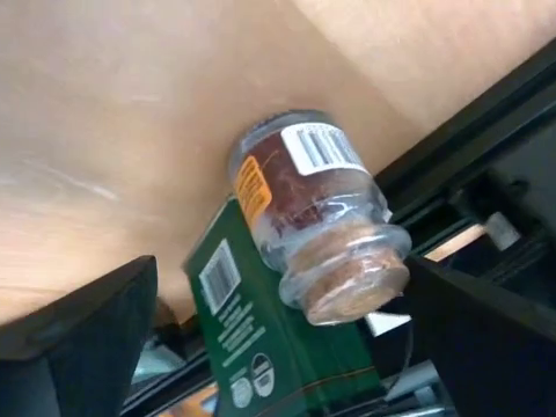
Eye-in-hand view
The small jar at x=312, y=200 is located 2 cm from the end effector's fingertips.
